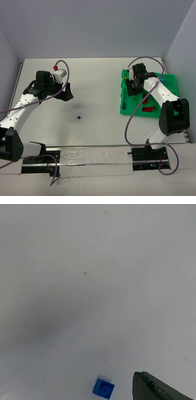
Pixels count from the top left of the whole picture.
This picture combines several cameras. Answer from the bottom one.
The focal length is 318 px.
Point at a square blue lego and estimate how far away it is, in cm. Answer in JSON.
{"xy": [104, 388], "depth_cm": 31.0}
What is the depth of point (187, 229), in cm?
33.4
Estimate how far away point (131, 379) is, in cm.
32.5
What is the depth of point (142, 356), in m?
0.327
